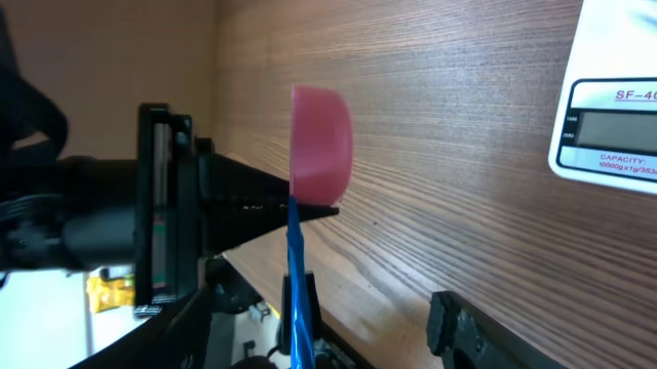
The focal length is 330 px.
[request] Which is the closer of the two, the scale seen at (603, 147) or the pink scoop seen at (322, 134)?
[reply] The scale seen at (603, 147) and the pink scoop seen at (322, 134) differ in depth, and the closer of them is the pink scoop.
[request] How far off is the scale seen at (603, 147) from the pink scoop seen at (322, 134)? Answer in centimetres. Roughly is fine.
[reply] The pink scoop seen at (322, 134) and the scale seen at (603, 147) are 17 centimetres apart.
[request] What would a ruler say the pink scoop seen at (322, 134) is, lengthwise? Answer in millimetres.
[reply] Physically, the pink scoop seen at (322, 134) is about 61 millimetres in length.
